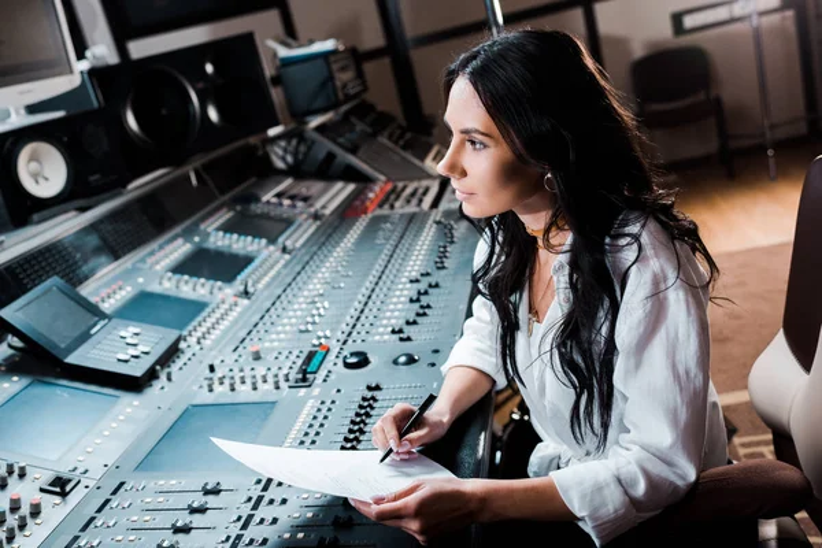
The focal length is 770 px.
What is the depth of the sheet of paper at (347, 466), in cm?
112.6
